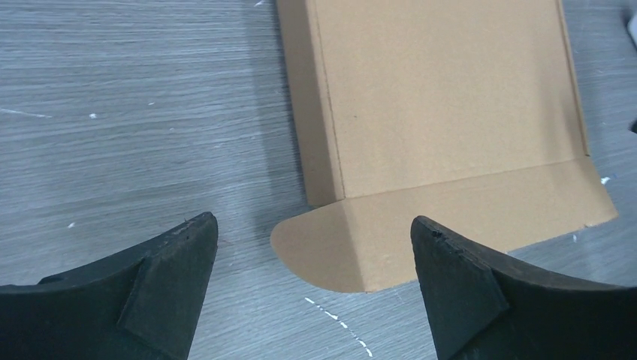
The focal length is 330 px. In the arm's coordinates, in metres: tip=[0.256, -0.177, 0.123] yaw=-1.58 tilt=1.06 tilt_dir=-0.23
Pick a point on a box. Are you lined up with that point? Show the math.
Box: pixel (439, 120)
Where the gripper would land, going straight down: (277, 223)
Gap right in the image ≈ 0.112 m
Gap up in the image ≈ 0.074 m
Image right, in the arm's axes = (cos(yaw), sin(yaw)) = (cos(-1.58), sin(-1.58)) = (-0.009, -1.000)
Image up, in the arm's axes = (-sin(yaw), cos(yaw)) = (1.000, -0.009)
Move = gap right × image right + gap up × image up = 0.112 × (-0.009, -1.000) + 0.074 × (1.000, -0.009) = (0.073, -0.113) m
New position = tip + move = (0.256, -0.177) + (0.073, -0.113) = (0.329, -0.290) m
Length of the move = √(0.073² + (-0.113)²) = 0.135 m
Lined up (within 0.02 m)? 0.135 ≥ 0.02, so no
